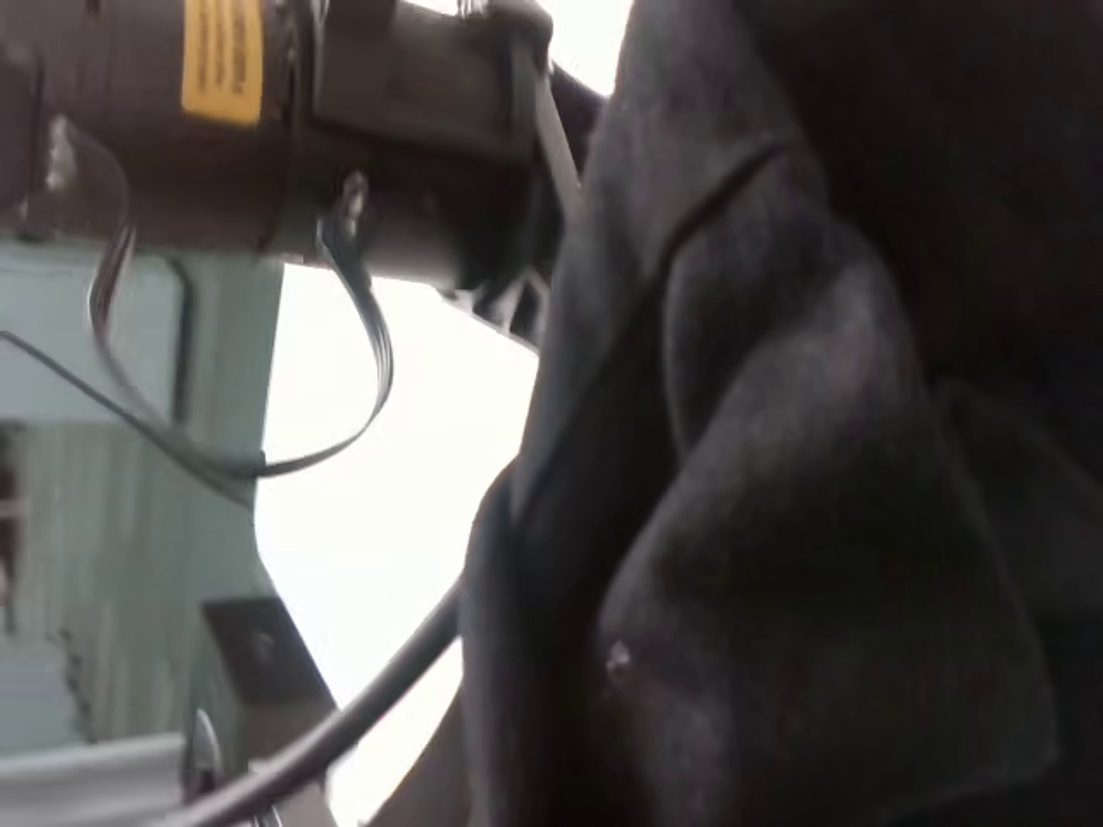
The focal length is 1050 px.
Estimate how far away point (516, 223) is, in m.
0.241
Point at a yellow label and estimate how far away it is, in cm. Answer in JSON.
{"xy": [223, 61], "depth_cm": 20.5}
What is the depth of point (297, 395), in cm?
62.7
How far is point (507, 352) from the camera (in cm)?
40.4
